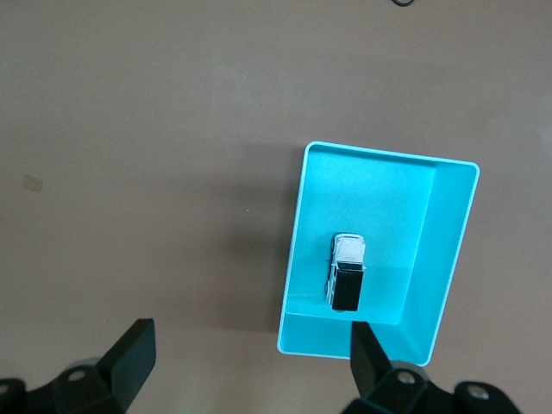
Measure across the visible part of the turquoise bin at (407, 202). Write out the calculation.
Physical size ≈ 25.2 cm
Edges: (290, 245), (454, 268)
Size in the image = √((454 − 290)² + (268 − 245)²) = 166 px
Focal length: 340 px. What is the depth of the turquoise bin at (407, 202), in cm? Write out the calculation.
Distance from the camera = focal length × physical size / size in the image = 340 × 25.2 / 166 = 51.6 cm
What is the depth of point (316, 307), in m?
0.599
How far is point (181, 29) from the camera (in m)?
0.496
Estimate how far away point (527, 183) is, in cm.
55.7
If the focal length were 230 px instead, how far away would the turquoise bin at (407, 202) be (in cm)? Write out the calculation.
Distance from the camera = focal length × physical size / size in the image = 230 × 25.2 / 166 = 34.9 cm
